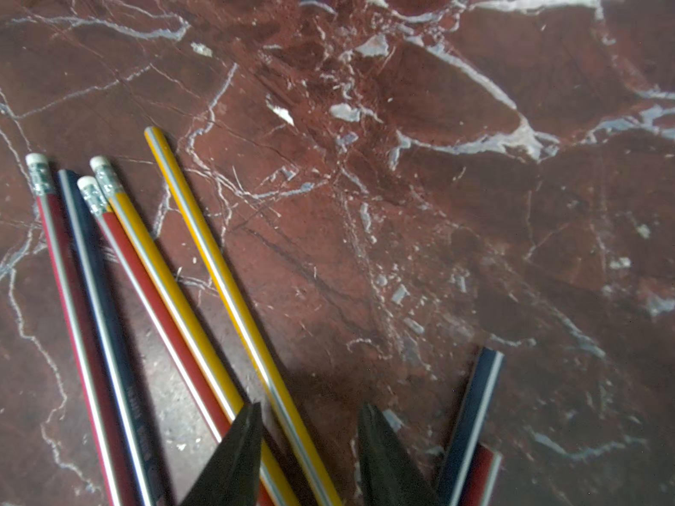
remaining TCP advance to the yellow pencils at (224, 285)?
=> 34 mm
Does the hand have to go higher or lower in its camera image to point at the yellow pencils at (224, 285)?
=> up
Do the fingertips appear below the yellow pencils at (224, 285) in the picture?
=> yes
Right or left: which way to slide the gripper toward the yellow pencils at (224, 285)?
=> left
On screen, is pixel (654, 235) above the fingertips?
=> yes
